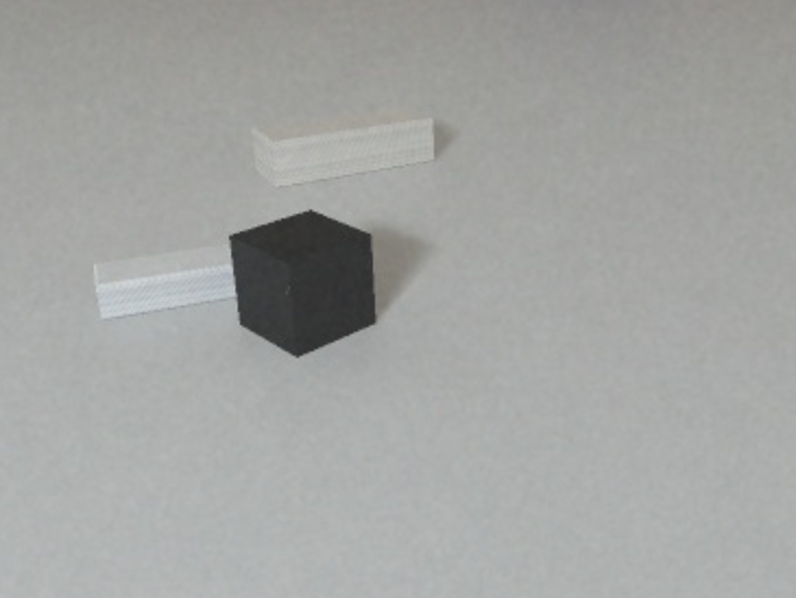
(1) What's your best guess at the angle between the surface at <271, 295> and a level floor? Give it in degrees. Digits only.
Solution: 90
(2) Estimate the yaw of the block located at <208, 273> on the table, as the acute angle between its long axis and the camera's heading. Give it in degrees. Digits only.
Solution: 73
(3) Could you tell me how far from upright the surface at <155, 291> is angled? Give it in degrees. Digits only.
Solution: 1
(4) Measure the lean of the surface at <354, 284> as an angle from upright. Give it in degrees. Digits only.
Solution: 0
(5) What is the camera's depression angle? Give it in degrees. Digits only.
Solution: 26
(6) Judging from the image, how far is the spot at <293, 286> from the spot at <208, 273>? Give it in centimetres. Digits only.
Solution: 6
